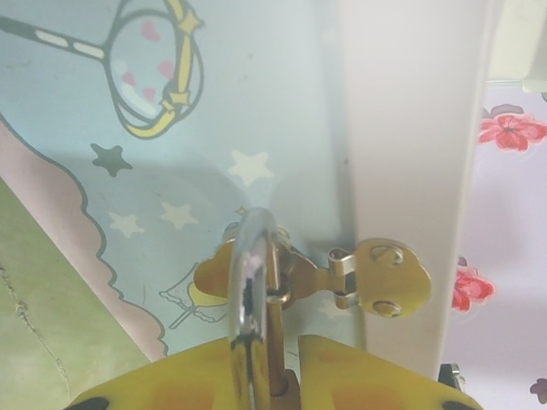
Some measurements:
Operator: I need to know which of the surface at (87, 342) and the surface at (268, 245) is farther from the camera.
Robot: the surface at (87, 342)
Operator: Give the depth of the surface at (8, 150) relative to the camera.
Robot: about 7.7 centimeters
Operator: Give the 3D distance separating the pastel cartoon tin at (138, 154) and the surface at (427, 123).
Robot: about 4.7 centimeters
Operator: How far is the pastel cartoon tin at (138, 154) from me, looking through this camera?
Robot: about 7.3 centimeters
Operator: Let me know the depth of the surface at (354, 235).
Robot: about 7.6 centimeters
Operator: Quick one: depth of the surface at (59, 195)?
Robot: about 8.4 centimeters
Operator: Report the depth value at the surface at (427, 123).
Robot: about 5.7 centimeters
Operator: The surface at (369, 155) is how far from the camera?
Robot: about 6.2 centimeters
